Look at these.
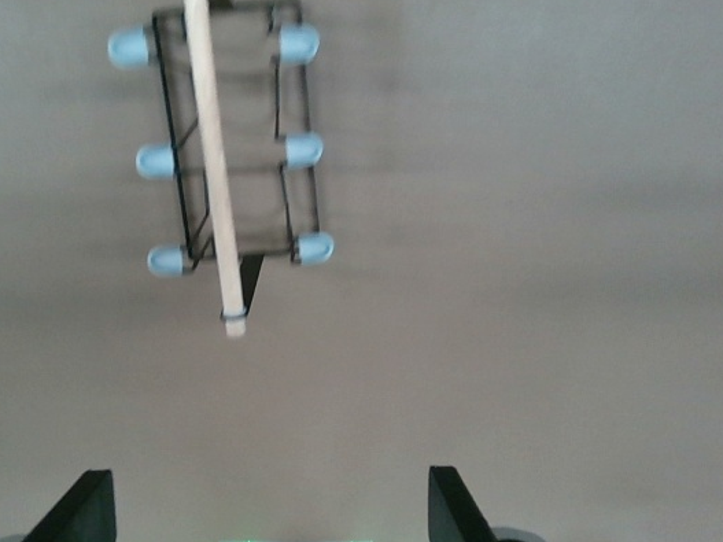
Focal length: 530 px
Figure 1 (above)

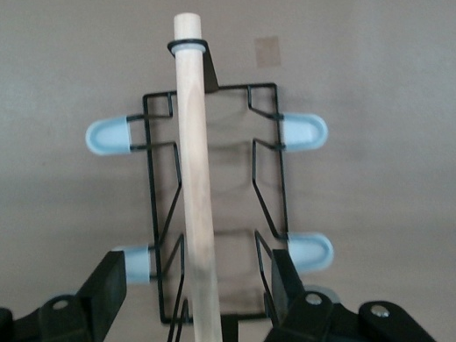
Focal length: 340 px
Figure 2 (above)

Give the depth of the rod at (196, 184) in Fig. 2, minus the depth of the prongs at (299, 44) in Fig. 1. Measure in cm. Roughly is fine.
-19 cm
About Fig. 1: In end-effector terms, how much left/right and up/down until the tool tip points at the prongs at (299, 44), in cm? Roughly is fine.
0 cm to the right; 20 cm up
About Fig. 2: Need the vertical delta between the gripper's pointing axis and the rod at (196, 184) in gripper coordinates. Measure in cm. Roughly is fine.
4 cm up
